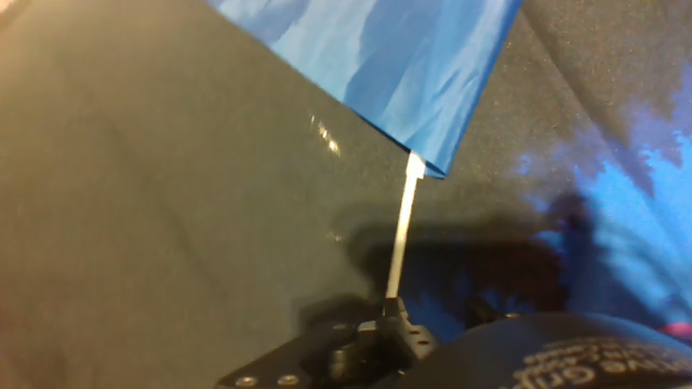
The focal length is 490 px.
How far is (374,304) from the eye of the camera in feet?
0.91

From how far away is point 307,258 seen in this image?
0.910 ft

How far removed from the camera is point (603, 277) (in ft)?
0.92

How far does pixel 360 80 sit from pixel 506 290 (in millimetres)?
145

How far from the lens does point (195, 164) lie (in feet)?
0.90

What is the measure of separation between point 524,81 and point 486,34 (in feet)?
0.12

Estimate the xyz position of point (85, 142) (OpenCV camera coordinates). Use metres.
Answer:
(-0.148, -0.030, 0.273)

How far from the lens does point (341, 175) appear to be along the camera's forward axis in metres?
0.28

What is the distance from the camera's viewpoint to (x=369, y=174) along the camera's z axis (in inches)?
10.91

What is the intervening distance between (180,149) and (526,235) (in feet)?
0.66

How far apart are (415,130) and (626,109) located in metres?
0.12

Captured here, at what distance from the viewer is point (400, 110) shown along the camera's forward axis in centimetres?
26.9

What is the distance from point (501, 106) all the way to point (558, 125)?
0.113ft

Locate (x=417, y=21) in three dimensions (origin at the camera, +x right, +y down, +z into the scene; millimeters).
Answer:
(36, -97, 272)

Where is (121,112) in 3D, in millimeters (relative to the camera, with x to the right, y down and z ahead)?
(-129, -47, 273)

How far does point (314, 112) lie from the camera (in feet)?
0.91

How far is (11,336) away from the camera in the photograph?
275mm

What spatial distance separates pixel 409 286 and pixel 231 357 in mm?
108
